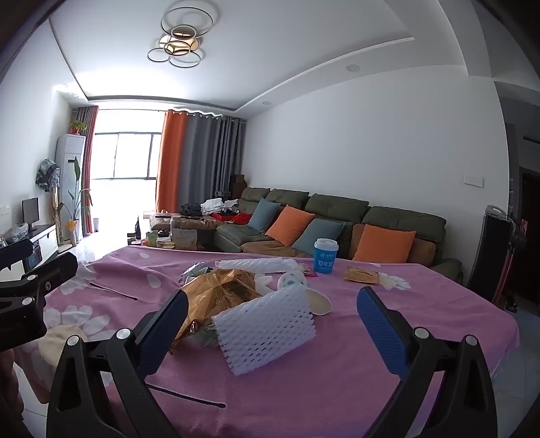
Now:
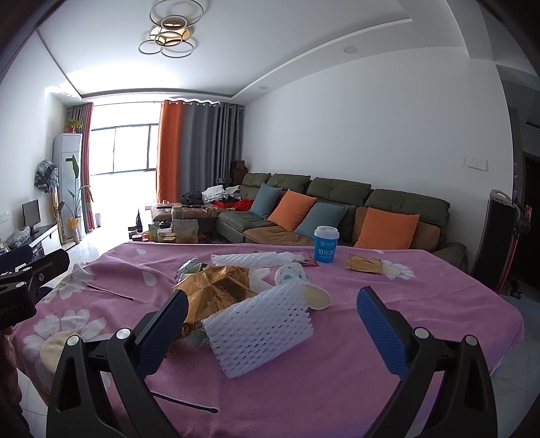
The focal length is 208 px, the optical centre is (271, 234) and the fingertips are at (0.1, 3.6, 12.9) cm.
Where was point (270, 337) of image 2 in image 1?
[276, 336]
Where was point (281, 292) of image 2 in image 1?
[287, 294]
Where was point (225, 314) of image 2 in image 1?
[234, 312]
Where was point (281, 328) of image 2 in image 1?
[286, 328]
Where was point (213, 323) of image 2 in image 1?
[223, 319]
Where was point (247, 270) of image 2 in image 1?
[253, 275]
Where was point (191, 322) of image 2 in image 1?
[201, 319]
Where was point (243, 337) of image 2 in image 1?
[250, 335]
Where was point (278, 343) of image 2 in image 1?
[283, 342]
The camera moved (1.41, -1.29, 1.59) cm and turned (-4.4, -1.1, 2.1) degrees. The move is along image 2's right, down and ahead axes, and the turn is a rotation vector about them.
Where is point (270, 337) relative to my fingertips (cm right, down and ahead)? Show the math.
In image 1: (276, 336)
Lens distortion: small
Without the rotation = (276, 336) rotated by (4.4, 1.1, -2.1) degrees = (283, 317)
Parallax in y = 317 − 337 = -20 px
Pixels from centre = 317 − 234 = 83 px
Depth = (focal length × move down − pixels from centre × move ahead) / parallax = (208 × (-1.29) − 83 × 1.59) / (-20) = (-268.32 − 131.97) / (-20) = -400.29 / (-20) = 20.0 cm
Right of the camera ≈ -0.1 cm
Down from the camera ≈ 10.9 cm
Offset = (right, down, depth) − fingertips = (-0.1, 10.9, 20.0) − (0.1, 3.6, 12.9) = (-0.2, 7.3, 7.1) cm
Between the fingers? no
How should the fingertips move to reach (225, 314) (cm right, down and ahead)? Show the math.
In image 1: (234, 312)
Lens distortion: small
Without the rotation = (234, 312) rotated by (4.4, 1.1, -2.1) degrees = (242, 295)
Parallax in y = 295 − 314 = -19 px
Pixels from centre = 295 − 234 = 61 px
Depth = (focal length × move down − pixels from centre × move ahead) / parallax = (208 × (-1.29) − 61 × 1.59) / (-19) = (-268.32 − 96.99) / (-19) = -365.31 / (-19) = 19.2 cm
Right of the camera ≈ -4.6 cm
Down from the camera ≈ 8.0 cm
Offset = (right, down, depth) − fingertips = (-4.6, 8.0, 19.2) − (0.1, 3.6, 12.9) = (-4.7, 4.4, 6.3) cm
Between the fingers? no
